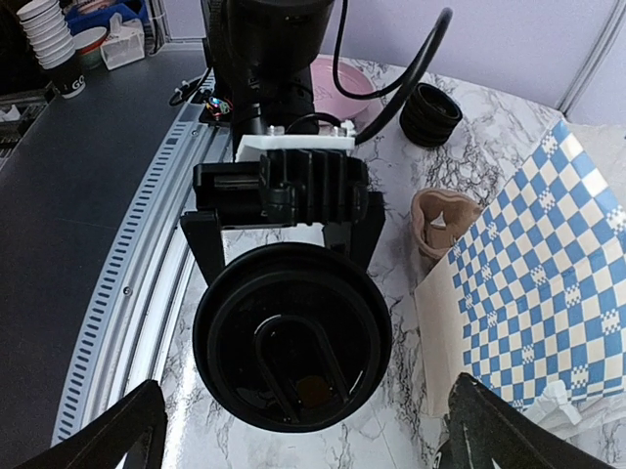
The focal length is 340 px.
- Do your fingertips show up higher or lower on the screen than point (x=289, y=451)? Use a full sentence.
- The fingertips are higher in the camera image.
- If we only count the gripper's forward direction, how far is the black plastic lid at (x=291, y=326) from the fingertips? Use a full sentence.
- The remaining forward travel before the fingers are even with the black plastic lid at (x=291, y=326) is 1.5in.
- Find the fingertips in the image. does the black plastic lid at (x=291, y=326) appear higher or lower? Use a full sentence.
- In the image, the black plastic lid at (x=291, y=326) appears higher than the fingertips.
